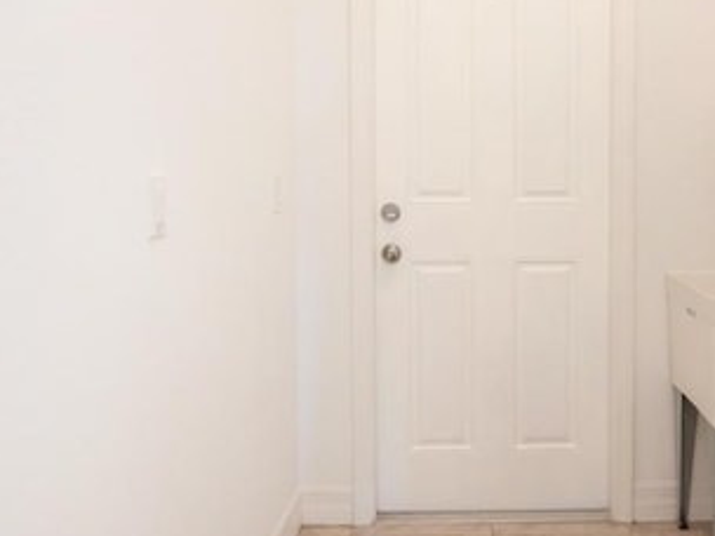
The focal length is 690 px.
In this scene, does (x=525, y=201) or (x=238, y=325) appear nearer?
(x=238, y=325)

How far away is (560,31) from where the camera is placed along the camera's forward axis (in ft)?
7.14

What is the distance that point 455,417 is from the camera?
7.92ft

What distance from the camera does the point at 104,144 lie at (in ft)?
3.82

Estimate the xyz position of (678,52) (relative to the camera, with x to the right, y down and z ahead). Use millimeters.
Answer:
(1079, -725, 2095)

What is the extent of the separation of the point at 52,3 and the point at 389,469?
188cm

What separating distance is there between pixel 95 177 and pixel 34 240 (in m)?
0.18

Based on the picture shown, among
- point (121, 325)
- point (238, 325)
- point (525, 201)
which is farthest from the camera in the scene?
point (525, 201)

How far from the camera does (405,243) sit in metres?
2.37

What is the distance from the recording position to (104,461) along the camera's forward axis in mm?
1207

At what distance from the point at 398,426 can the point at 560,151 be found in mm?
1095

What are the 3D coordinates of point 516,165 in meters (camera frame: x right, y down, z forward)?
(0.54, -0.35, 2.27)

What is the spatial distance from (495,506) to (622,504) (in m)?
0.43

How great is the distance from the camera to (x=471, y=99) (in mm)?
2263

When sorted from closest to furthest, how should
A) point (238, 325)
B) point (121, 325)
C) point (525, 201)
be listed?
point (121, 325), point (238, 325), point (525, 201)

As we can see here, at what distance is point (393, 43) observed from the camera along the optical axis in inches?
90.1

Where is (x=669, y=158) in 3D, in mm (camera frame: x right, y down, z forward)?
(1052, -365, 2142)

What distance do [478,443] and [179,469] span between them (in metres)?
1.19

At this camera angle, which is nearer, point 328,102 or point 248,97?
point 248,97

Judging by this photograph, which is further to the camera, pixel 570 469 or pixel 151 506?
pixel 570 469

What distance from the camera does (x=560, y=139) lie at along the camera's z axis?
223 cm

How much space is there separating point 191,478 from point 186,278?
411mm

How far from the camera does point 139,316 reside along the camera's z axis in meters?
1.32
